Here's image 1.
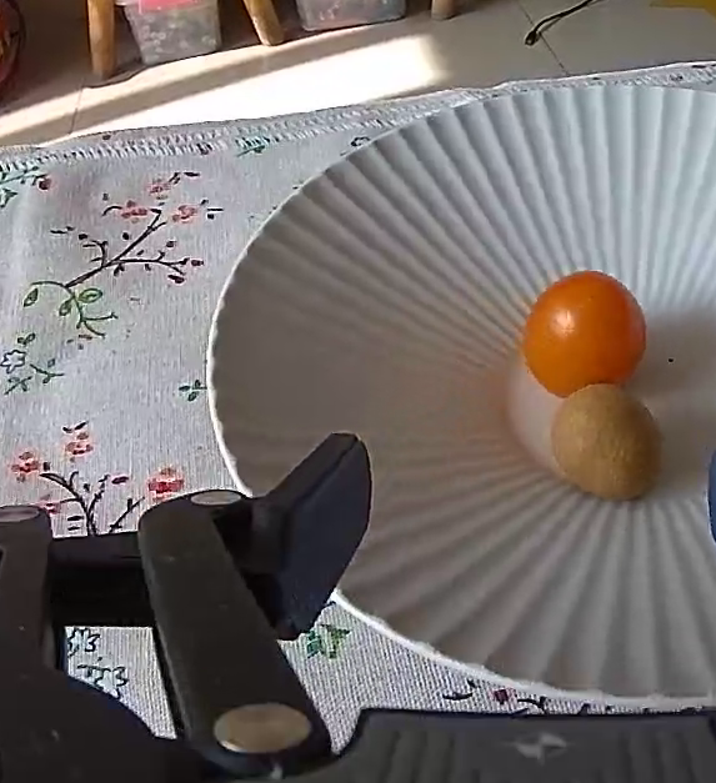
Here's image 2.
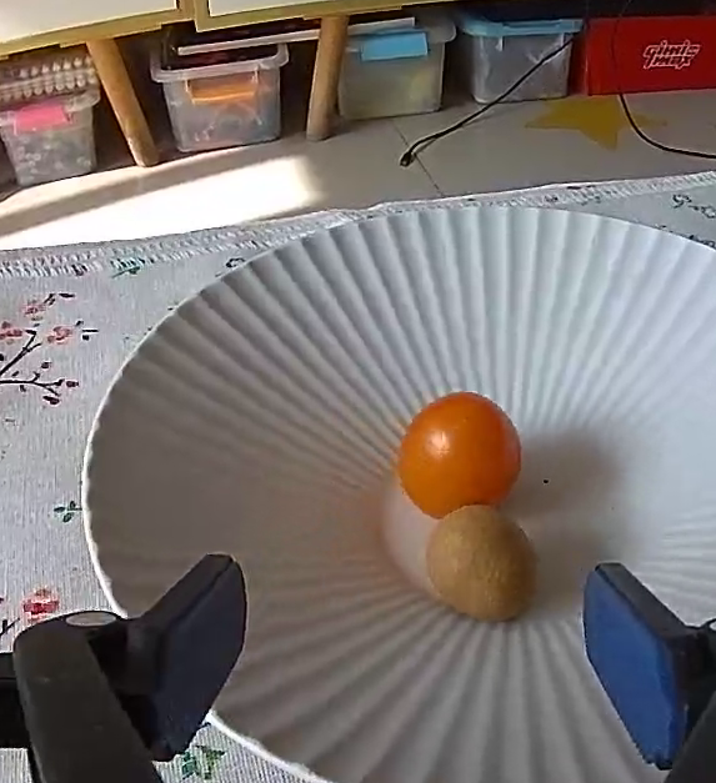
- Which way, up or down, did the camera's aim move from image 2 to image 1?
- Down.
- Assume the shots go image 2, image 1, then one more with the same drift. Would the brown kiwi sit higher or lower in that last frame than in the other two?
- Higher.
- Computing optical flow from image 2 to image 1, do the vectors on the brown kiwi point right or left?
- Right.
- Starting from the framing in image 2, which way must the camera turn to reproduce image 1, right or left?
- Left.
